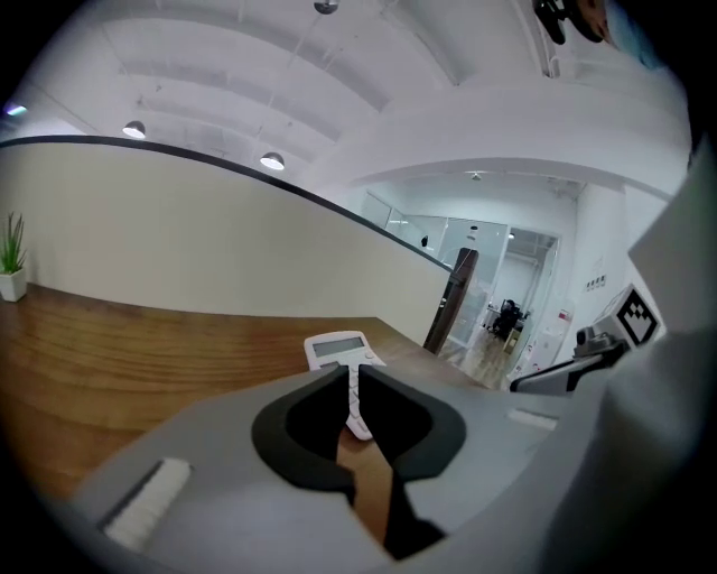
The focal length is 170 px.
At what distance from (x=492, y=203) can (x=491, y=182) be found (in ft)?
1.269

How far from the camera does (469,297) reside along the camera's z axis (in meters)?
2.715

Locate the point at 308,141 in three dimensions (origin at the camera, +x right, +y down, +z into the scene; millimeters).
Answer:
(-1149, -3415, 3237)

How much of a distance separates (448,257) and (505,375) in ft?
7.519

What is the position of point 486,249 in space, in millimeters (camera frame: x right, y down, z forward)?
(2290, -631, 2531)

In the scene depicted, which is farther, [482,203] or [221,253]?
[482,203]

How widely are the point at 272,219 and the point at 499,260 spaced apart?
3333 millimetres

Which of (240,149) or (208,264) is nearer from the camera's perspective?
(208,264)

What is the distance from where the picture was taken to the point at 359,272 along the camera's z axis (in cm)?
44.1

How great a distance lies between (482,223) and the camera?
101.55 inches

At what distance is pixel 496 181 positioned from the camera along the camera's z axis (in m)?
2.029

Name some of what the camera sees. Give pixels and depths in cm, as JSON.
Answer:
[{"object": "calculator", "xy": [338, 349], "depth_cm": 24.0}]

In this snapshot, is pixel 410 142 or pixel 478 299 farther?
pixel 478 299

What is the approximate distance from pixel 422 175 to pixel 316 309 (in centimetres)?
234.1

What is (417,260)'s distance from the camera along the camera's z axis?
1.969 feet

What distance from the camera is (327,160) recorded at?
3396mm

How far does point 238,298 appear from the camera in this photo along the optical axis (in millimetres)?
274

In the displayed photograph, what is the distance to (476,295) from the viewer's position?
2.634 metres
